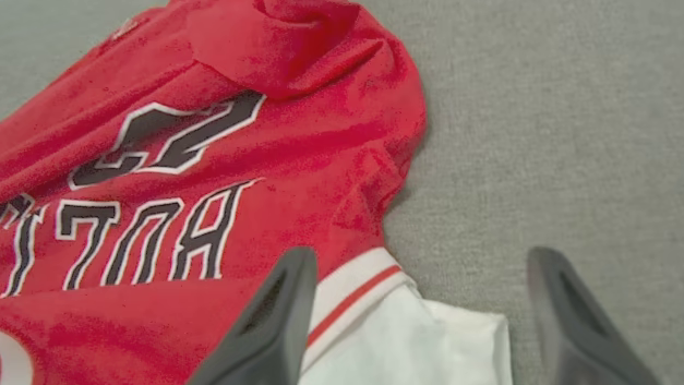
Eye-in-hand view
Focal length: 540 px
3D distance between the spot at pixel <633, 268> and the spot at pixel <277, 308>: 16.0 centimetres
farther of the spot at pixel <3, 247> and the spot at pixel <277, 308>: The spot at pixel <3, 247>
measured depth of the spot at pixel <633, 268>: 19.1 centimetres
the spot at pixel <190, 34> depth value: 31.0 centimetres
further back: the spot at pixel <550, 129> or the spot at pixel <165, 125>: The spot at pixel <165, 125>
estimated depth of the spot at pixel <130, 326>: 22.4 centimetres
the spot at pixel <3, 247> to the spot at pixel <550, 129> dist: 26.6 centimetres
